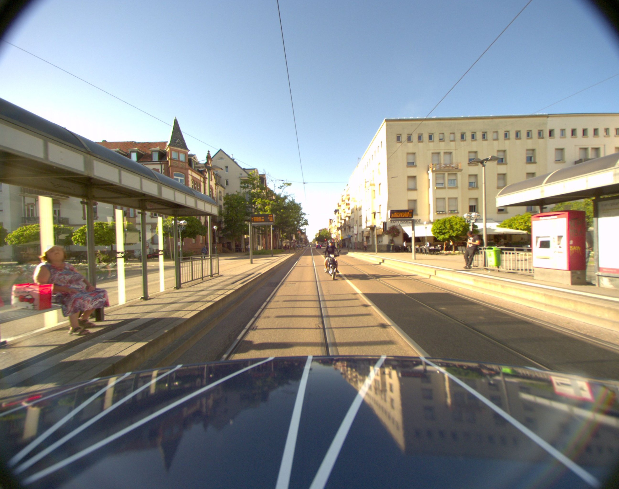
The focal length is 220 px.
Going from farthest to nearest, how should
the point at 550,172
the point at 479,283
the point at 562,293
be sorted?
the point at 550,172
the point at 479,283
the point at 562,293

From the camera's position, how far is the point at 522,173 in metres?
30.1

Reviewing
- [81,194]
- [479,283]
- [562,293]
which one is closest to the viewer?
[81,194]

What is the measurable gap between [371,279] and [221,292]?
6471 mm

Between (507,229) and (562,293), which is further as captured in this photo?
(507,229)

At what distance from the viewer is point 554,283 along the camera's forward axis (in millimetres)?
5982

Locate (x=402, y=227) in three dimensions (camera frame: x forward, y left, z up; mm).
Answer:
(30277, -12824, 2671)

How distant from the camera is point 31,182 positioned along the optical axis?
10.8ft

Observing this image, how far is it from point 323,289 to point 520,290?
214 inches

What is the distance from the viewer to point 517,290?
558 cm

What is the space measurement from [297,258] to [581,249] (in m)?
20.0

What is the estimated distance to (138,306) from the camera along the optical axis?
207 inches

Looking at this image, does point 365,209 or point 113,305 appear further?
point 365,209

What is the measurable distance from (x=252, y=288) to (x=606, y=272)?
938 centimetres

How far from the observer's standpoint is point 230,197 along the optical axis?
1555 inches

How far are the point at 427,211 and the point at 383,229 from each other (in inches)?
247

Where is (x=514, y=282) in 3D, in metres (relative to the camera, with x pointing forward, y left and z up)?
(6.78, -6.37, -1.10)

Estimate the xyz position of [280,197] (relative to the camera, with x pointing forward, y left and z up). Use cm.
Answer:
(3332, 461, 756)

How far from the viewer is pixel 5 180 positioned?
9.93ft

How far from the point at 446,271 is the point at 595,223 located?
169 inches

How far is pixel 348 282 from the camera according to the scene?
29.1 ft

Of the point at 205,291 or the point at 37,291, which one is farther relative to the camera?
the point at 205,291

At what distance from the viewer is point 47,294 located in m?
3.16
